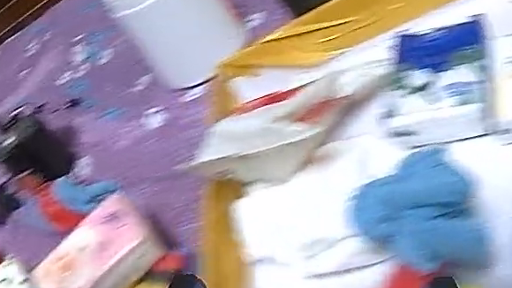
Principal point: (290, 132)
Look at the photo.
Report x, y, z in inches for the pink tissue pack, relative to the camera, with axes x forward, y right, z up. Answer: (10.9, -4.4, -2.6)
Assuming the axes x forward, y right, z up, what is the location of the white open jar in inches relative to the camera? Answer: (15.7, -4.1, 3.8)
